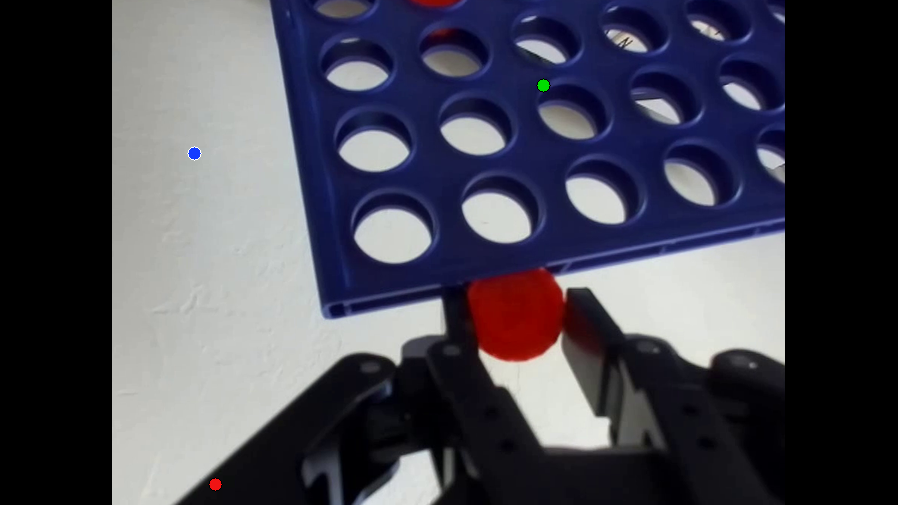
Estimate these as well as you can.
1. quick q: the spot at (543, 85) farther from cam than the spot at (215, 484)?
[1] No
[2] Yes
2
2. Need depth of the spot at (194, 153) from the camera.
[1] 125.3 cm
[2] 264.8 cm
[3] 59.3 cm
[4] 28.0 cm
4
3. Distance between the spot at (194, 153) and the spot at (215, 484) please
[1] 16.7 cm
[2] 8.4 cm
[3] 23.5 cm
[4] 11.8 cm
3
